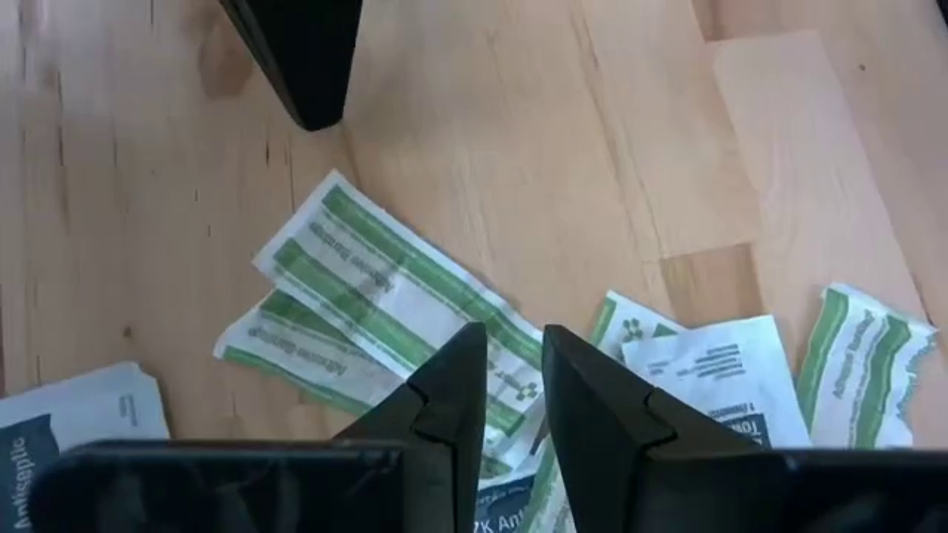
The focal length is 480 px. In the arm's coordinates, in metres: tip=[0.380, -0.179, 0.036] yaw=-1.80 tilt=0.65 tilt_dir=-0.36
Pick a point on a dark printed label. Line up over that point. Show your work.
Dark printed label: pixel (27, 441)
Where the gripper would land: (506, 364)
Error right in the image ≈ -0.119 m
Error up in the image ≈ -0.019 m
Image right, in the arm's axes = (cos(yaw), sin(yaw)) = (cos(-1.80), sin(-1.80)) = (-0.227, -0.974)
Image up, in the arm's axes = (-sin(yaw), cos(yaw)) = (0.974, -0.227)
Move = error right × image right + error up × image up = -0.119 × (-0.227, -0.974) + (-0.019) × (0.974, -0.227) = (0.009, 0.120) m
New position = tip + move = (0.380, -0.179) + (0.009, 0.120) = (0.389, -0.059) m
Length of the move = √(0.009² + 0.120²) = 0.120 m
Lined up before the move (within 0.02 m)? 0.120 ≥ 0.02, so no
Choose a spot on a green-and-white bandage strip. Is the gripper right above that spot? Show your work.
Green-and-white bandage strip: pixel (870, 342)
Where the gripper would land: (506, 364)
Error right in the image ≈ 0.111 m
Error up in the image ≈ 0.007 m
Image right, in the arm's axes = (cos(yaw), sin(yaw)) = (cos(-1.80), sin(-1.80)) = (-0.227, -0.974)
Image up, in the arm's axes = (-sin(yaw), cos(yaw)) = (0.974, -0.227)
Move = error right × image right + error up × image up = 0.111 × (-0.227, -0.974) + 0.007 × (0.974, -0.227) = (-0.018, -0.110) m
New position = tip + move = (0.380, -0.179) + (-0.018, -0.110) = (0.362, -0.289) m
Length of the move = √((-0.018)² + (-0.110)²) = 0.111 m
Lined up (within 0.02 m)? 0.111 ≥ 0.02, so no
